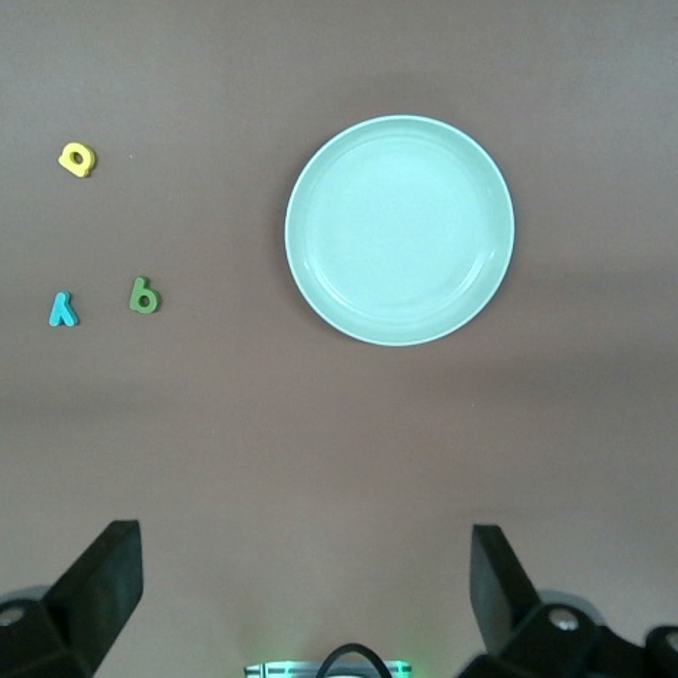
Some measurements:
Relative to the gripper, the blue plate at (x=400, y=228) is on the right.
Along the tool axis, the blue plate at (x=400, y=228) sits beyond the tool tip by 35.6 centimeters.
